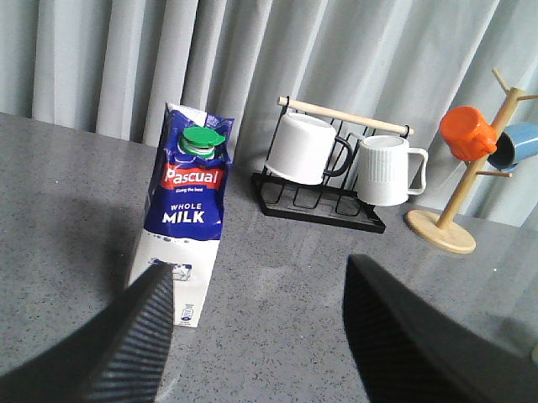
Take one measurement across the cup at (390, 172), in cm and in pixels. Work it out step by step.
Real size ≈ 11.4 cm
Opposite edges: (389, 205), (393, 136)
Size in the image = √((393 − 389)² + (205 − 136)²) = 69 px
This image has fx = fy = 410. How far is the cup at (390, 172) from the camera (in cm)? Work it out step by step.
Depth = focal length × real size / size in the image = 410 × 11.4 / 69 = 67.7 cm
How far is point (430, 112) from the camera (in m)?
0.827
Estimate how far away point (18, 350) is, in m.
0.334
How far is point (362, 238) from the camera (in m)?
0.694
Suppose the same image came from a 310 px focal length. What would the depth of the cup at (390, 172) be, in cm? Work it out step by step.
Depth = focal length × real size / size in the image = 310 × 11.4 / 69 = 51.2 cm
